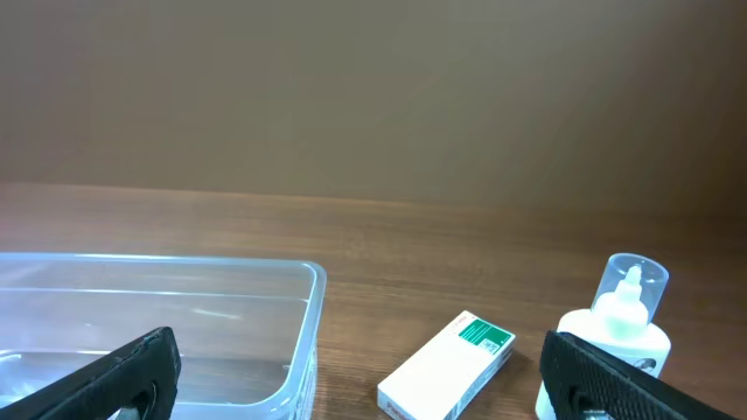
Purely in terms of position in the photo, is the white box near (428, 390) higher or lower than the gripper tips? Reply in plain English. In the photo, the white box near (428, 390) appears lower than the gripper tips.
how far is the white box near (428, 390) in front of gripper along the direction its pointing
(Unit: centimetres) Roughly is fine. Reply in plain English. 12 centimetres ahead.
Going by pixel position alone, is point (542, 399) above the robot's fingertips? No.
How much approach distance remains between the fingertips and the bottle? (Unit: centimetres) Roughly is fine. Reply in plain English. Something like 10 centimetres.
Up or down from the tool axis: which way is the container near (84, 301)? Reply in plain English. To aim directly at the container near (84, 301), the end effector must shift, in its own frame, down.
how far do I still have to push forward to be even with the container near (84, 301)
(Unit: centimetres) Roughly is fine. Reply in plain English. The container near (84, 301): 19 centimetres.
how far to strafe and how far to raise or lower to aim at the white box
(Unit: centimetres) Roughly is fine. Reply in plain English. Approximately 4 centimetres to the right and 16 centimetres down.
